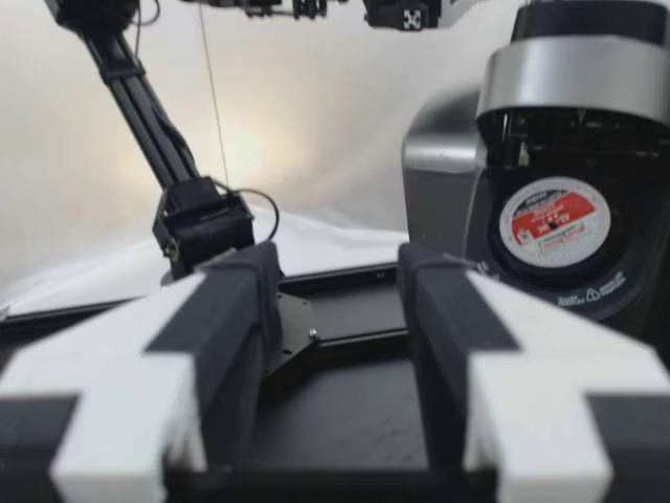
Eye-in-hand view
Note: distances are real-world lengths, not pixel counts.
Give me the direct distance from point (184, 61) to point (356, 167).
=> 310 mm
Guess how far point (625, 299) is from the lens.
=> 298 mm
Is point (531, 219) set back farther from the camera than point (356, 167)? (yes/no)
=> No
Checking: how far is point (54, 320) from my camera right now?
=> 853 mm
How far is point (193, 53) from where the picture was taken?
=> 1013 mm
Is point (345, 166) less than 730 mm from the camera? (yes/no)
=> No
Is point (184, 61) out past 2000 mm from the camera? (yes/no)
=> No
